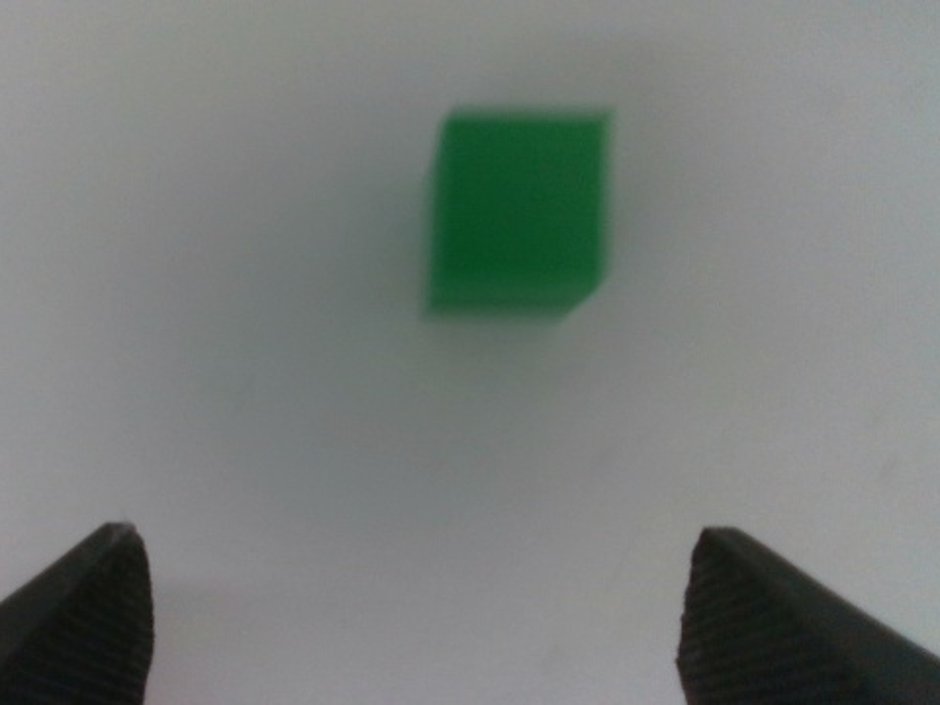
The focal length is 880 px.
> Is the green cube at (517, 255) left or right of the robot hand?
Hmm, right.
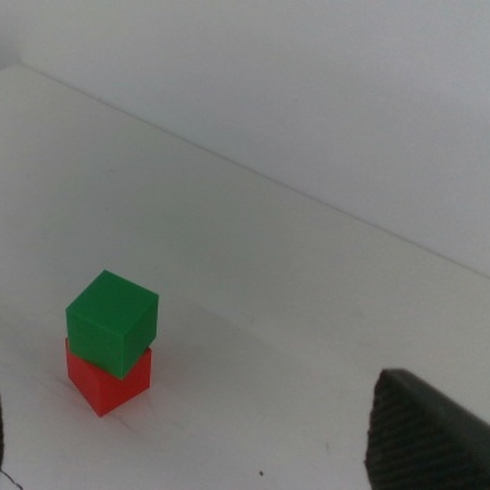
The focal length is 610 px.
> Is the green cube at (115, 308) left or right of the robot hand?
Hmm, left.
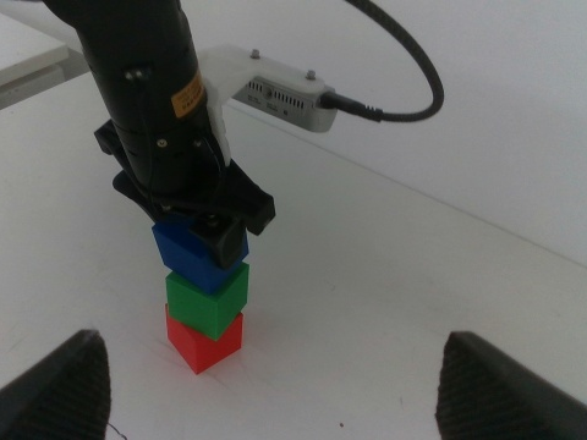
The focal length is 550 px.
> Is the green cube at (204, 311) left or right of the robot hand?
Hmm, left.
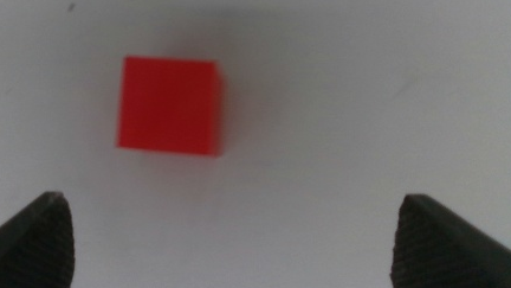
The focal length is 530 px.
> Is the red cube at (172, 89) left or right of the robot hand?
Hmm, left.
